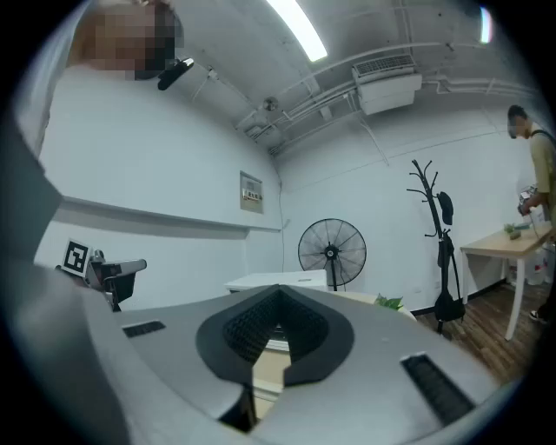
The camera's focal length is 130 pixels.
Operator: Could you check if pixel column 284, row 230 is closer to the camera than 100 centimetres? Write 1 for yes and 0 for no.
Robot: 0
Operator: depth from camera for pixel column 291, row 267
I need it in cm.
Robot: about 201.2 centimetres
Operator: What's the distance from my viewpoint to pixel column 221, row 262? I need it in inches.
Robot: about 53.7 inches
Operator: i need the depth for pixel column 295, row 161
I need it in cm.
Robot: about 229.9 centimetres
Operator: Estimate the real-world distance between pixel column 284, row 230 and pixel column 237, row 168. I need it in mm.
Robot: about 1244 millimetres
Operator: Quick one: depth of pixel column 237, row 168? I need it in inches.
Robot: about 66.8 inches
